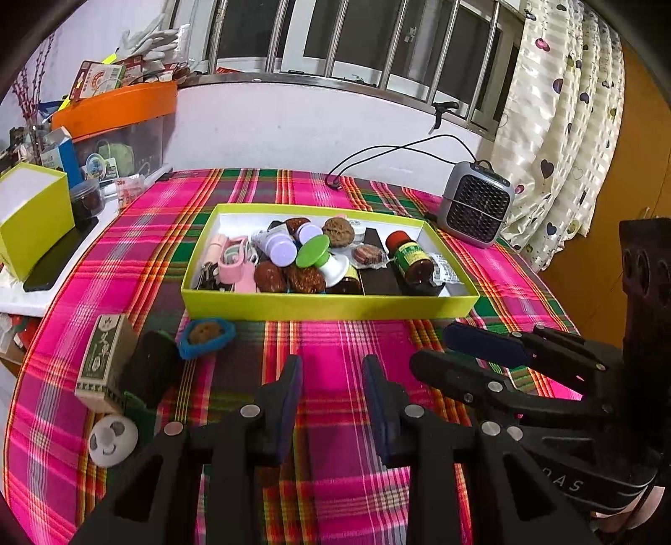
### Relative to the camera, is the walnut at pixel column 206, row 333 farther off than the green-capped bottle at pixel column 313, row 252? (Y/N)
N.

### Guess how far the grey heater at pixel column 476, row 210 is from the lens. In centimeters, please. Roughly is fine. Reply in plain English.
Depth: 36 centimeters.

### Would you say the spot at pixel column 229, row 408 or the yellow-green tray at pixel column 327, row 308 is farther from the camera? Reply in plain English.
The yellow-green tray at pixel column 327, row 308, I'd say.

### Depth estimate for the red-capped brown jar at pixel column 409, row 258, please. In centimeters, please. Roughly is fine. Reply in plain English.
Depth: 23 centimeters.

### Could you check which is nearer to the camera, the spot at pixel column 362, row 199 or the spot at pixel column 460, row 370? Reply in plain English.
The spot at pixel column 460, row 370, by the look of it.

